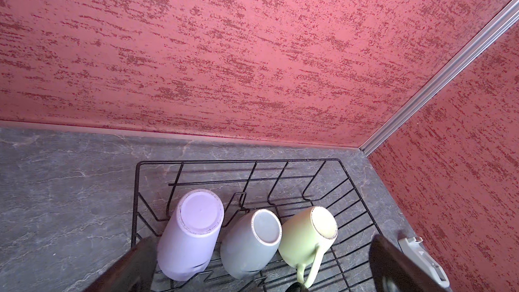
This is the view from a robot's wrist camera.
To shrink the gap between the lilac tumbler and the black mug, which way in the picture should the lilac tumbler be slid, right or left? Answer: right
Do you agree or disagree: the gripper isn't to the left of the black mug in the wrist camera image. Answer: disagree
